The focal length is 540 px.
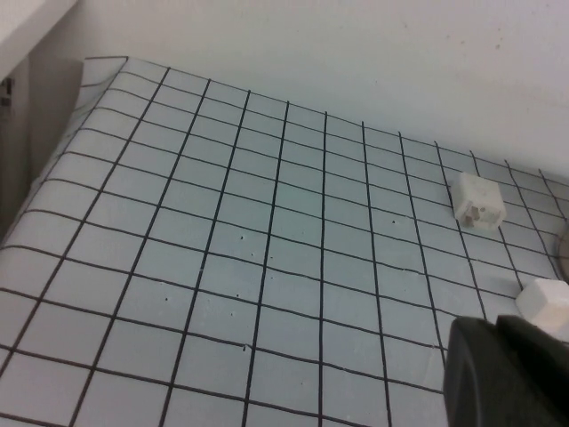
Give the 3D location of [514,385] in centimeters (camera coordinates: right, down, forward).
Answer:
(3.6, 2.5, 8.3)

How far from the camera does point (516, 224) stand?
23.90 inches

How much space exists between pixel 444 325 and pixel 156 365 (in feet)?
0.785

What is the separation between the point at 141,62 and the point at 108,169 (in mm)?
238

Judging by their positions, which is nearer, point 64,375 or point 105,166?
point 64,375

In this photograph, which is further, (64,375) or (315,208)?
(315,208)

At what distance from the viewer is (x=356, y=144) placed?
2.134ft

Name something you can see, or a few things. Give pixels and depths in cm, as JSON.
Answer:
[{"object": "white block", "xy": [544, 306], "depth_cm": 47.2}]

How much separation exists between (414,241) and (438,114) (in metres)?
0.249

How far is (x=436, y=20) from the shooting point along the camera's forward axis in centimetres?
63.1

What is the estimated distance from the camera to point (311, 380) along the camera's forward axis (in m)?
0.370

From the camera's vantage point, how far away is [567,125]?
2.316 feet

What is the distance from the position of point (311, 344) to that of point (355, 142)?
0.324m

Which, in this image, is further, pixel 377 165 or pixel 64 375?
pixel 377 165

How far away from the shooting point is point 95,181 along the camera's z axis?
472mm

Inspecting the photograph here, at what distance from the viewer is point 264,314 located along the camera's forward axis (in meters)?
0.404

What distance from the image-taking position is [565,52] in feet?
2.125

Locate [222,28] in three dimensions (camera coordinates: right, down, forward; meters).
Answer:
(-0.070, -0.230, 0.645)
